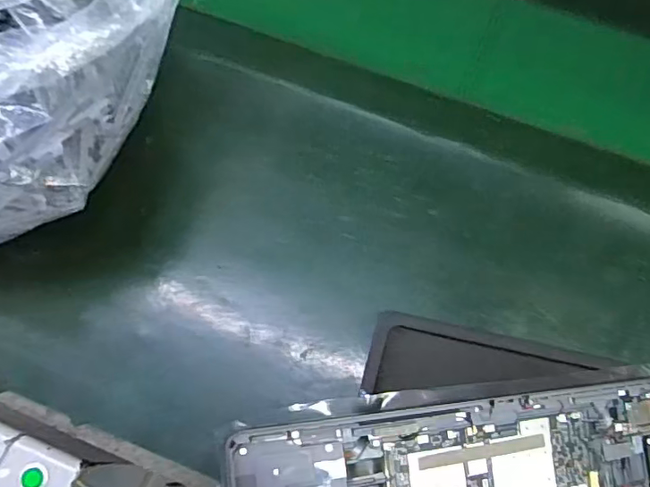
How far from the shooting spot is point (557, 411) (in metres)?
0.263

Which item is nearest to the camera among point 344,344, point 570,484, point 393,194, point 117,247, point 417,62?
point 570,484

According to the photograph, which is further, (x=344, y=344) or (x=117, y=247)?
(x=117, y=247)

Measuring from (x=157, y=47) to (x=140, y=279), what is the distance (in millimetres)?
189

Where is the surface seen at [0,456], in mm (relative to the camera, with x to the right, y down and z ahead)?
(-275, 187, 479)

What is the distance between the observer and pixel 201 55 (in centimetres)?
55.3

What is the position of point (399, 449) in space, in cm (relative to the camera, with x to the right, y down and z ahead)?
(3.6, 9.8, 23.6)

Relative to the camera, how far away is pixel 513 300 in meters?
0.423

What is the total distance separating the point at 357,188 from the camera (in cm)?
47.8

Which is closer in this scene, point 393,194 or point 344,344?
point 344,344

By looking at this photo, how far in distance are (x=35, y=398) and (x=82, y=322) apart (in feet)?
0.233

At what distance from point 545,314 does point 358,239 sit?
0.559 feet

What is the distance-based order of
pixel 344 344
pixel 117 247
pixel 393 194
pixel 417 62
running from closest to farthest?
pixel 344 344 < pixel 393 194 < pixel 117 247 < pixel 417 62

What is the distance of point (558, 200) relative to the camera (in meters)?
0.435

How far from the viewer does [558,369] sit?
379mm

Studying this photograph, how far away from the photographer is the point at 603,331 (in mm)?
398

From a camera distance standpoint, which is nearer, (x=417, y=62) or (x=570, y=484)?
(x=570, y=484)

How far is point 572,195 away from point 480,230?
0.084 meters

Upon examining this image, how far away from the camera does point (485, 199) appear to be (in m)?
0.448

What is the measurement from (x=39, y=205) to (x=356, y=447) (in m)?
0.301

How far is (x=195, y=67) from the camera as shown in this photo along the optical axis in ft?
1.803

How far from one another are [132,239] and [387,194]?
9.22 inches

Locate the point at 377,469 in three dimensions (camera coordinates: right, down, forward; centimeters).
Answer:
(2.5, 10.5, 23.1)
